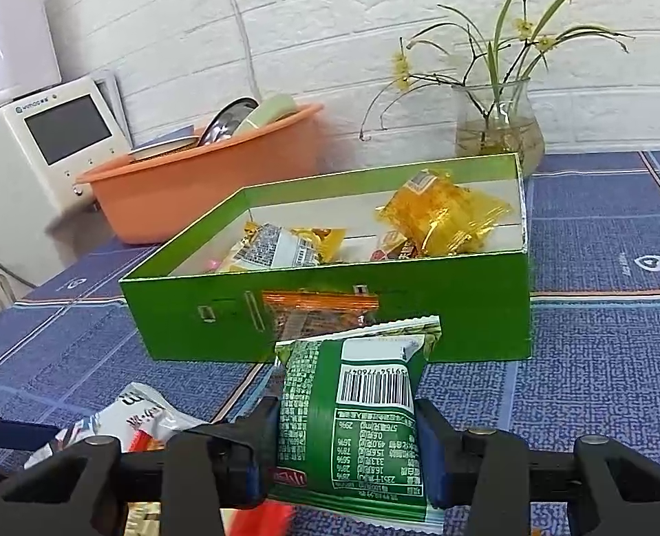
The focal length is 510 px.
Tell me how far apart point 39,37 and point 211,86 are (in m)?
0.362

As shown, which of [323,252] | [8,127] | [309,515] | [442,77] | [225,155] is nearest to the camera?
[309,515]

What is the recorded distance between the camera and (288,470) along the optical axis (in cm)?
12.0

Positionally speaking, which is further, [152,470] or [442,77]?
[442,77]

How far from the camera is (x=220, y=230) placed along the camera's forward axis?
482 millimetres

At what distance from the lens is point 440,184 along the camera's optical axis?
34.4 cm

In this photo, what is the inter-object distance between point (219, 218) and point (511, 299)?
12.10 inches

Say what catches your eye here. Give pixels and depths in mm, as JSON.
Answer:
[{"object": "green packet", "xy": [353, 425], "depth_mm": 117}, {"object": "yellow packet", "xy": [440, 219], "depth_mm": 326}]

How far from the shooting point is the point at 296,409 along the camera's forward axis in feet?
0.408

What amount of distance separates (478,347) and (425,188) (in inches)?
4.84

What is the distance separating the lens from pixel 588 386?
0.803ft

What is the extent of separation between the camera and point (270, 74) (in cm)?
76.5

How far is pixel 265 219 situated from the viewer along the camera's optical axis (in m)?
0.525

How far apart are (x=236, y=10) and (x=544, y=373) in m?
0.716

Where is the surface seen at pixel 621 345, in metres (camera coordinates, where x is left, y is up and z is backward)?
(-0.171, -0.045, -0.265)

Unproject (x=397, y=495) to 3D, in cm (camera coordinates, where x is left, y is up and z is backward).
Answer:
(-1.5, -5.2, -10.8)

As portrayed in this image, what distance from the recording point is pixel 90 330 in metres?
0.464

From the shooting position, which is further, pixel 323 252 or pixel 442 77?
pixel 442 77
